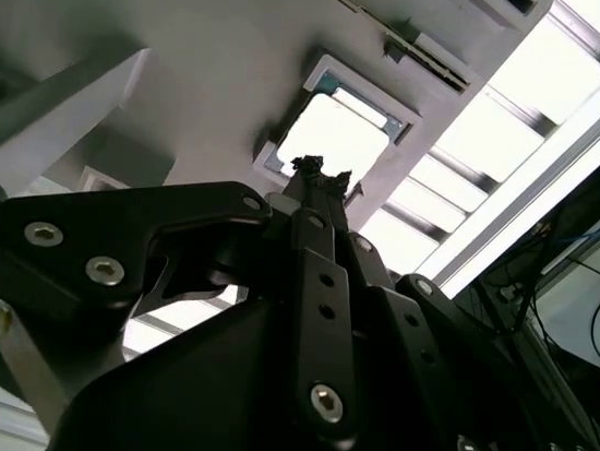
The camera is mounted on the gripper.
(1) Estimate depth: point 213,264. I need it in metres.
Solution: 0.109 metres.
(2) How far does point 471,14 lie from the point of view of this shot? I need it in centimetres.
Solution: 18.9 centimetres.
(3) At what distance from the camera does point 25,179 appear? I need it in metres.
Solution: 0.121 metres.
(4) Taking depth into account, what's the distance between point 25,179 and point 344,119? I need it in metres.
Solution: 0.132 metres.
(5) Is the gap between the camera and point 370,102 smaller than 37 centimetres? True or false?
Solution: True.
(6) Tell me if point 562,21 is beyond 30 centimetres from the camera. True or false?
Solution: False.
